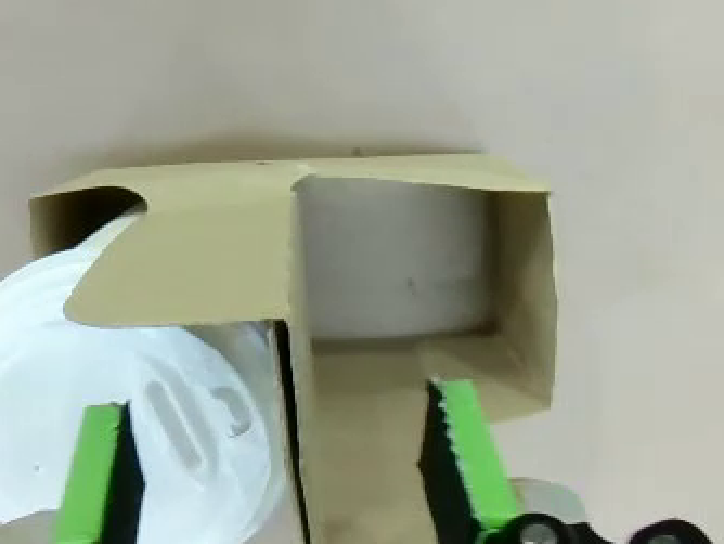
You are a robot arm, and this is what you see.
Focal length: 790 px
which is deeper the spot at pixel (x=703, y=1) or the spot at pixel (x=536, y=217)
spot at pixel (x=703, y=1)
How far are the spot at pixel (x=532, y=172) and the spot at pixel (x=226, y=22) from each other in millimetres? Digits only.
153
Could you check which is nearer to the camera, the spot at pixel (x=148, y=14) or the spot at pixel (x=673, y=272)?
spot at pixel (x=148, y=14)
